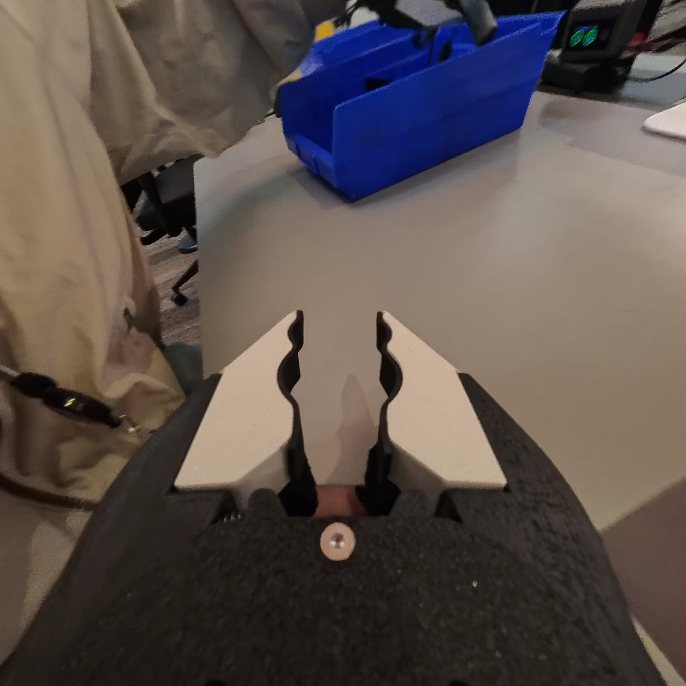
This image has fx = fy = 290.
How far from the camera would you say the spot at pixel (83, 323) is?
Answer:
Its depth is about 19.0 cm.
Would you say the spot at pixel (655, 450) or the spot at pixel (188, 59) is farther from the camera?
Answer:
Looks like the spot at pixel (188, 59).
Quick check: how far is the spot at pixel (124, 35) from the spot at pixel (273, 33)?
Answer:
The distance is about 15.4 cm.
Which sits closer to the camera, the spot at pixel (397, 95) or the spot at pixel (55, 452), in this frame?
Answer:
The spot at pixel (55, 452) is closer.
